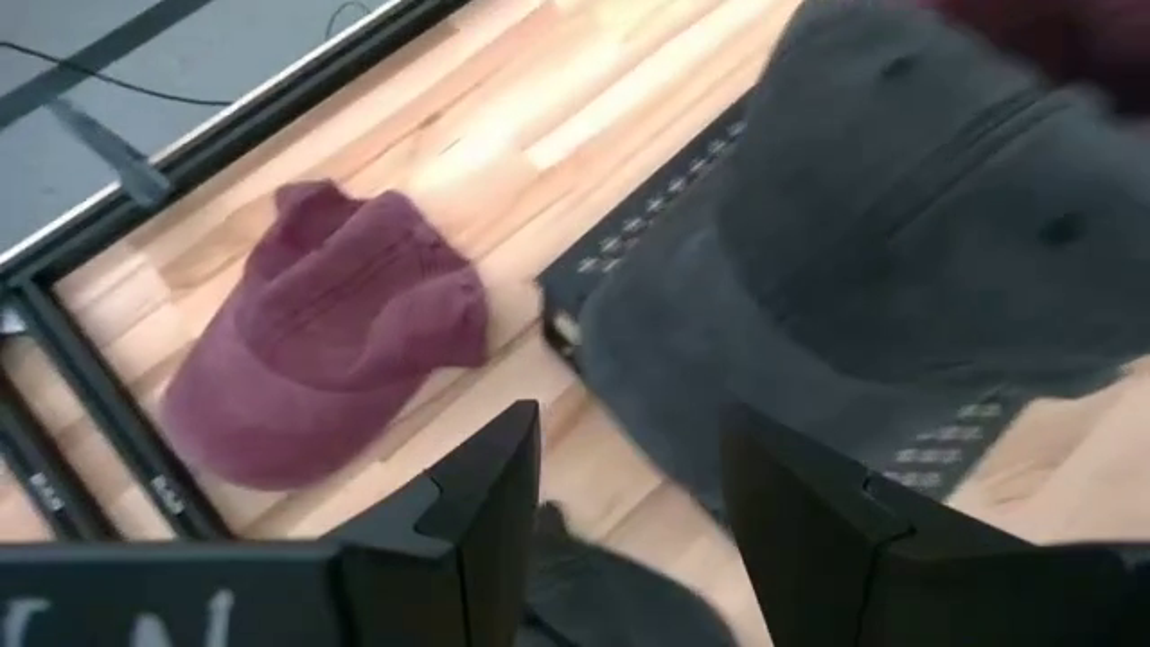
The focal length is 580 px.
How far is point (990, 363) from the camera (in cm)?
20.0
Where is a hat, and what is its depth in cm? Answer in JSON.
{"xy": [353, 311], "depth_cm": 37.6}
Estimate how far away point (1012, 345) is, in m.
0.191
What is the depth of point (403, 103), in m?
0.447
